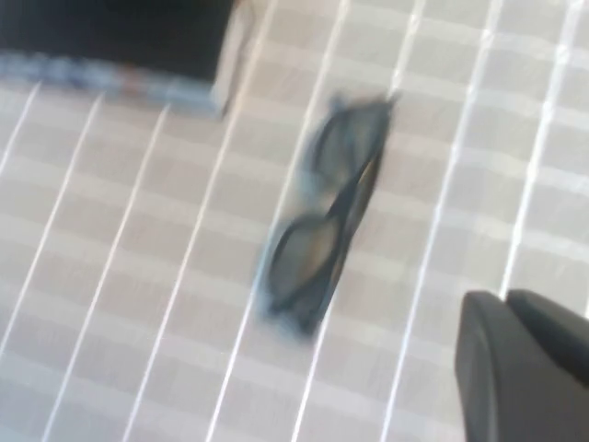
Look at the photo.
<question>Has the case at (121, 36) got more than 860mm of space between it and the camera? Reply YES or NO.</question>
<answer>NO</answer>
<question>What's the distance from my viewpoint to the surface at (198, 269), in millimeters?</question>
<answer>357mm</answer>
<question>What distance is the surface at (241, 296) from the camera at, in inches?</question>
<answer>13.8in</answer>
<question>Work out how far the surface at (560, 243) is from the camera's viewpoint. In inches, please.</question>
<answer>13.2in</answer>
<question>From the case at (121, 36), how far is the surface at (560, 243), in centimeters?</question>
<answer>30.0cm</answer>
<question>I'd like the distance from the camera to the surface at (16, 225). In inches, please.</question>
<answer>14.8in</answer>
